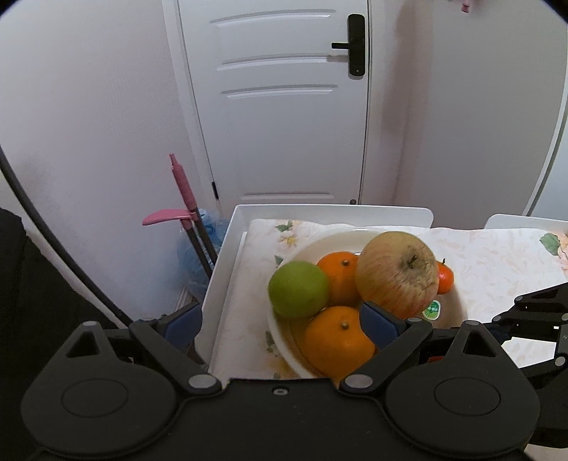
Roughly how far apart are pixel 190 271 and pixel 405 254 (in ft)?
3.239

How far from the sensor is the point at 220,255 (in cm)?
28.1

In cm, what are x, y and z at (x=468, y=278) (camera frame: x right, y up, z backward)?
(23.8, -4.2, -27.5)

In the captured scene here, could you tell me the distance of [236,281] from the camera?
0.950 feet

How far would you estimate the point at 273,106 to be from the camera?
1.034 meters

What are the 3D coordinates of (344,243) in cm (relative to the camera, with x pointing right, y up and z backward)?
(7.4, 0.1, -30.7)

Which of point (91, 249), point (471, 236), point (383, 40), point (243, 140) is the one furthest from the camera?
point (243, 140)

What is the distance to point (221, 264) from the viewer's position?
28.0 cm

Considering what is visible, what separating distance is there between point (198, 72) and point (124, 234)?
0.748m

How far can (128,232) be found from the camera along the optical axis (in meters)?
0.747

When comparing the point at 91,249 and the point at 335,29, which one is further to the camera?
the point at 335,29

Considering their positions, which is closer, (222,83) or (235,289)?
(235,289)

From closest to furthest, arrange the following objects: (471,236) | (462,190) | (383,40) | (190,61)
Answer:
(471,236) < (462,190) < (383,40) < (190,61)

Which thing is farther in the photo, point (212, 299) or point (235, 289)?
point (235, 289)

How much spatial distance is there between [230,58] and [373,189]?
94.0 centimetres

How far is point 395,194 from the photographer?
128.8 centimetres

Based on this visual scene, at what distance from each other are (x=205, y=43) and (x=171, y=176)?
0.596 m

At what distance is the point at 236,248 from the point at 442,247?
0.273m

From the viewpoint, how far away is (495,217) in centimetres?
30.9

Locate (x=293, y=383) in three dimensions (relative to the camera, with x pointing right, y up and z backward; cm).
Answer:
(0.3, -3.5, -6.1)

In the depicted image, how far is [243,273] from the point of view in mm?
297

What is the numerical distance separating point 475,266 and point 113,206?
2.829ft

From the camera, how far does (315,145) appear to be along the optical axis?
1.155 m
